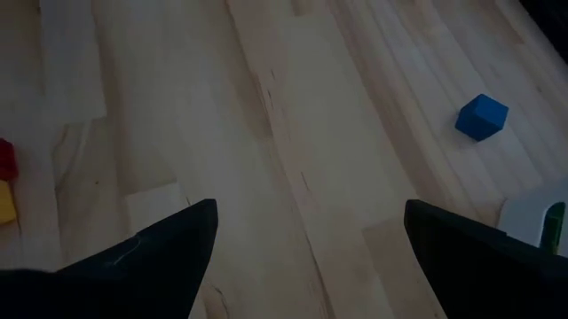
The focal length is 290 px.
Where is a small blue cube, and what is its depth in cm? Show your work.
Pixel: (482, 116)
Opposite edges: (463, 108), (501, 128)
Size in pixels = √((501 − 463)² + (128 − 108)²) = 43 px
Physical size ≈ 4.0 cm
Depth = focal length × physical size / size in pixels = 290 × 4.0 / 43 = 27.0 cm
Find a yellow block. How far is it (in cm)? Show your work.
Pixel: (6, 200)
Opposite edges: (7, 183), (7, 221)
Size in pixels = 221 − 183 = 38 px
Physical size ≈ 3.0 cm
Depth = focal length × physical size / size in pixels = 290 × 3.0 / 38 = 22.9 cm
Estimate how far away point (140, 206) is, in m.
0.23
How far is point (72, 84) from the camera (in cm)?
26.3
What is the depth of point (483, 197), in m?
0.28
